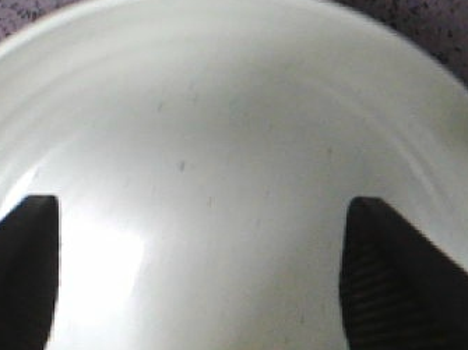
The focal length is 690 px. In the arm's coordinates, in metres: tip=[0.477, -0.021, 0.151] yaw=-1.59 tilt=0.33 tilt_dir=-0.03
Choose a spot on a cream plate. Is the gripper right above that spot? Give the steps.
Cream plate: pixel (204, 123)
Spot straight below the gripper: (199, 164)
Error right in the picture ≈ 0.001 m
Error up in the picture ≈ 0.013 m
Picture right, in the arm's axes = (cos(yaw), sin(yaw)) = (cos(-1.59), sin(-1.59)) = (-0.019, -1.000)
Picture up, in the arm's axes = (-sin(yaw), cos(yaw)) = (1.000, -0.019)
Move = error right × picture right + error up × picture up = 0.001 × (-0.019, -1.000) + 0.013 × (1.000, -0.019) = (0.013, -0.001) m
New position = tip + move = (0.477, -0.021) + (0.013, -0.001) = (0.490, -0.022) m
Length of the move = √(0.013² + (-0.001)²) = 0.013 m
Lined up (within 0.02 m)? 0.013 < 0.02, so yes
